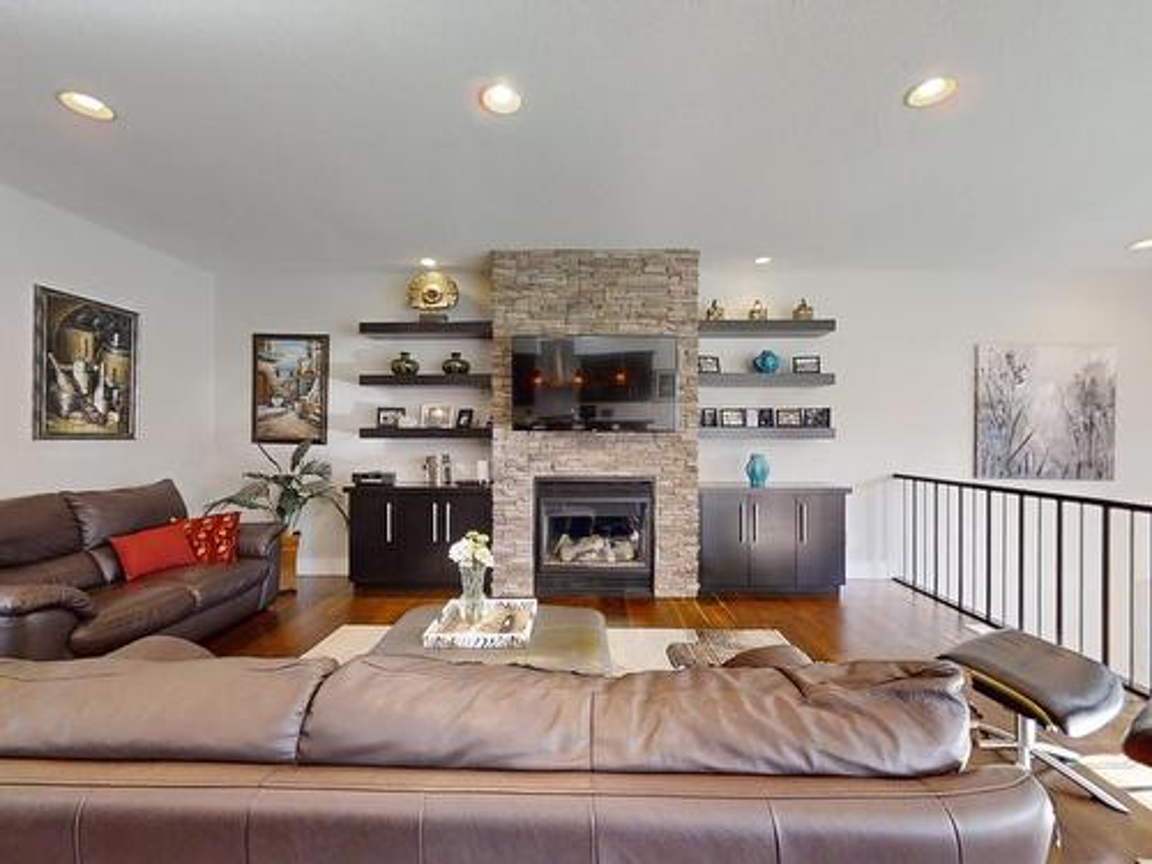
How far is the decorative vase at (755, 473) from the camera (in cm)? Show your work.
Edges: (757, 453), (757, 488)
Physical size ~ 29.9 cm
Size in the image = 488 - 453 = 35 px
Focal length ~ 540 px
Distance from the camera = focal length * physical size / size in the image = 540 * 29.9 / 35 = 461.3 cm
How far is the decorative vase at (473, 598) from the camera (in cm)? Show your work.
Edges: (474, 564), (474, 624)
Physical size ~ 28.9 cm
Size in the image = 624 - 564 = 60 px
Distance from the camera = focal length * physical size / size in the image = 540 * 28.9 / 60 = 260.1 cm
